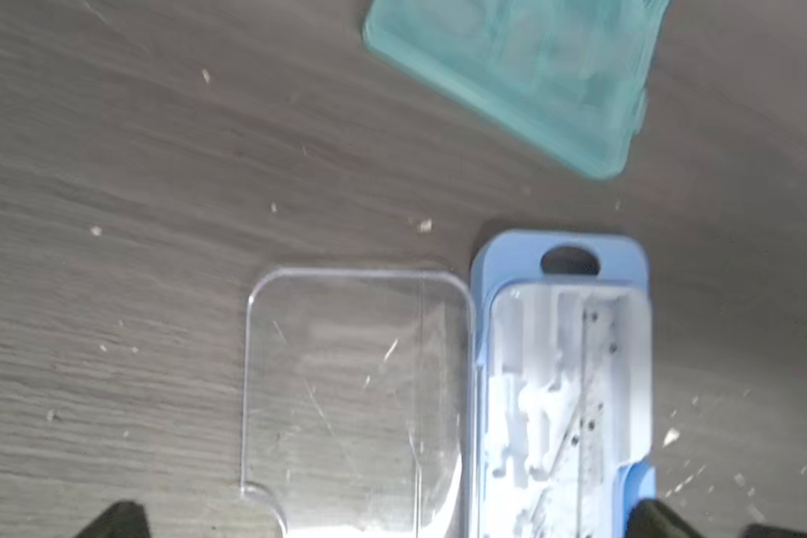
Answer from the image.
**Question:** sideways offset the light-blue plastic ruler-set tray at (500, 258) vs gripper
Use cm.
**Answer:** right 6.4

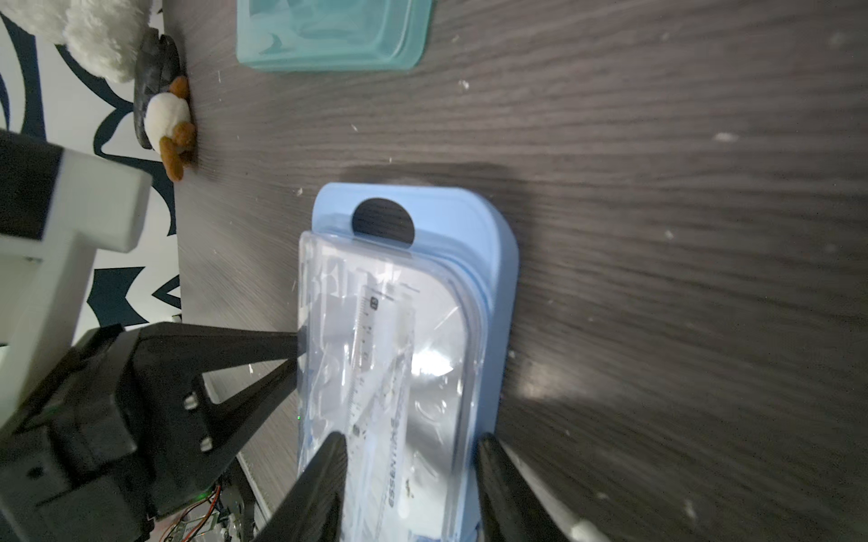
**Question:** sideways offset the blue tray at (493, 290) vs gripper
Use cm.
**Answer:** right 2.0

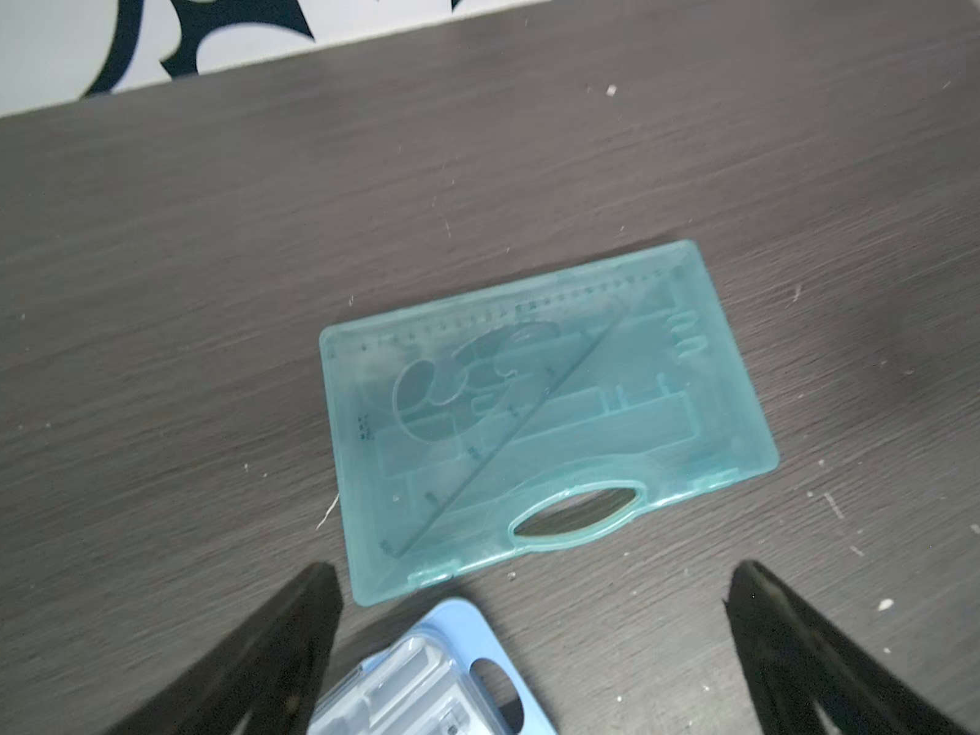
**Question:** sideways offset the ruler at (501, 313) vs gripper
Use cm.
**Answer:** left 1.4

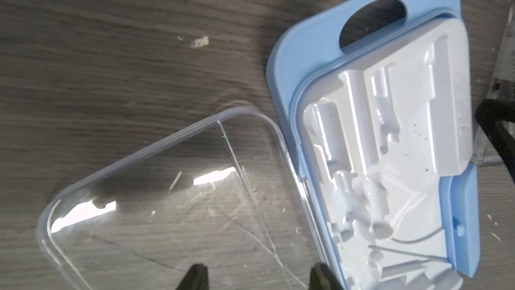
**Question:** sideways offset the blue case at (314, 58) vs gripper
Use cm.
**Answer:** right 2.6

